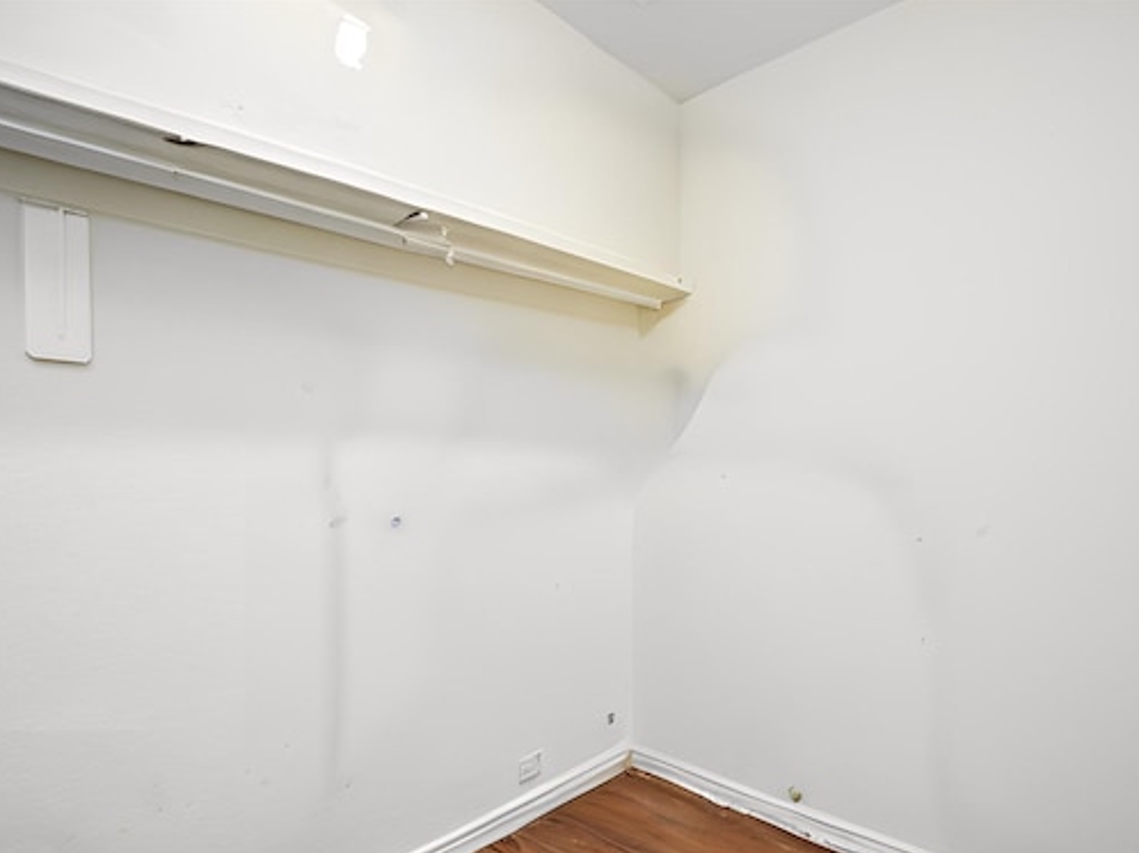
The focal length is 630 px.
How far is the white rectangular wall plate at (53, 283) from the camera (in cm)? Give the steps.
Edges: (55, 207), (59, 363)
Real span ≈ 29.2 cm
Apparent span = √((59 − 55)² + (363 − 207)²) = 156 px
Depth = focal length × real span / apparent span = 630 × 29.2 / 156 = 117.9 cm
